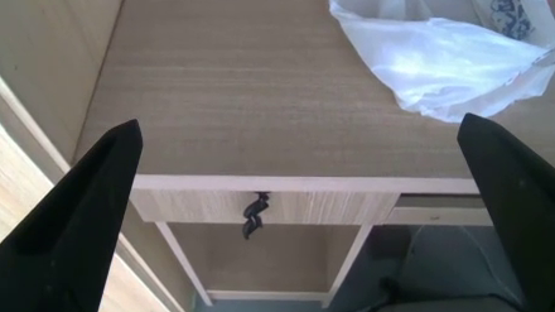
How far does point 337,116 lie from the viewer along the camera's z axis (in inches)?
16.68

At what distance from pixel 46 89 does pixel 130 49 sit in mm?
142

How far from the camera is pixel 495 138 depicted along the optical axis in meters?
0.115

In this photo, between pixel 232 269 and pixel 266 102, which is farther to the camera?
pixel 232 269

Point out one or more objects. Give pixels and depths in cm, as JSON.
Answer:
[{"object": "bag", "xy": [443, 8], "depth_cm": 51.5}]

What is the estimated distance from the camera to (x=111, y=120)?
1.354 feet

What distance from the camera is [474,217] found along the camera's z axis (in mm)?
511

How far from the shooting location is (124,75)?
0.445 m

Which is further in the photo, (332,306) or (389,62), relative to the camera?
(332,306)

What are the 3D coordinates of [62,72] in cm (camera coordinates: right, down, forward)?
(-19.2, -7.4, 36.7)

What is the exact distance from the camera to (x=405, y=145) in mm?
408

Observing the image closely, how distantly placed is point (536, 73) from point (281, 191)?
0.872 ft

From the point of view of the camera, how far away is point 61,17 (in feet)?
1.193

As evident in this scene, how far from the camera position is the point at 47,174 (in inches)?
14.20

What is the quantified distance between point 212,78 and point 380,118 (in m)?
0.178

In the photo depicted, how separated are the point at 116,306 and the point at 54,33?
59.0 centimetres

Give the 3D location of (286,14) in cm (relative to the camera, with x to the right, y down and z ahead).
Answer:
(1.0, -16.9, 50.6)
